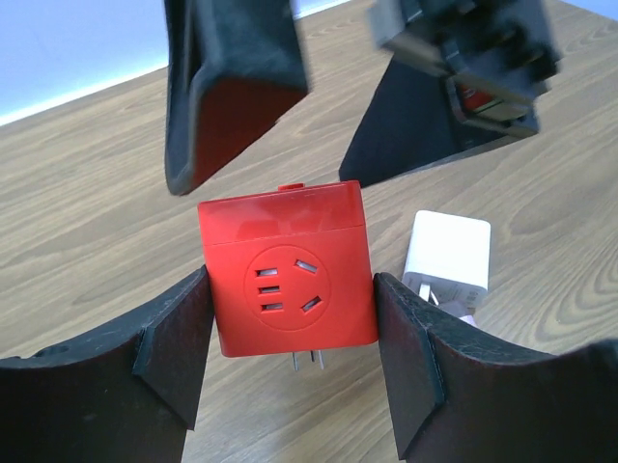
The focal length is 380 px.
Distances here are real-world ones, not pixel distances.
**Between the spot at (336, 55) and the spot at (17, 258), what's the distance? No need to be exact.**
Looks like 16 in.

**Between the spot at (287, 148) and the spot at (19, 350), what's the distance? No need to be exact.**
Looks like 11 in.

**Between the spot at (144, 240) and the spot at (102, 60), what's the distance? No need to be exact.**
Looks like 12 in.

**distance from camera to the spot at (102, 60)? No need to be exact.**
Estimated at 19 in.

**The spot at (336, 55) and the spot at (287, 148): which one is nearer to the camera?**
Going with the spot at (287, 148).

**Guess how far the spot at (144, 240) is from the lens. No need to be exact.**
Approximately 13 in.

